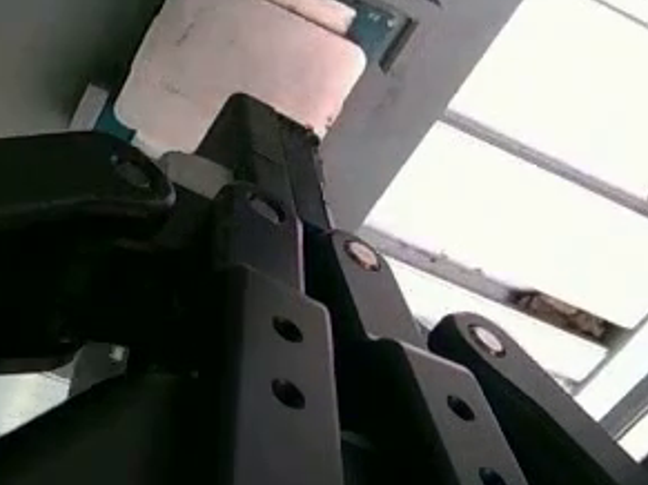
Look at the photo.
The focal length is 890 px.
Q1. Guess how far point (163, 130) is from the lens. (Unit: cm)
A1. About 18.6 centimeters.

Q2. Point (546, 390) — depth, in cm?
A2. 12.1 centimeters from the camera.

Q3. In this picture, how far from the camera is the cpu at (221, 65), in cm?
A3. Depth: 17.8 centimeters.

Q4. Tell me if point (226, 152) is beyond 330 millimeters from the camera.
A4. No.

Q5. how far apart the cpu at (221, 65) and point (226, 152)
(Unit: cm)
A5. Roughly 3.4 centimeters in a straight line.

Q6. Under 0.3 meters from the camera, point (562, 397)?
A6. Yes.

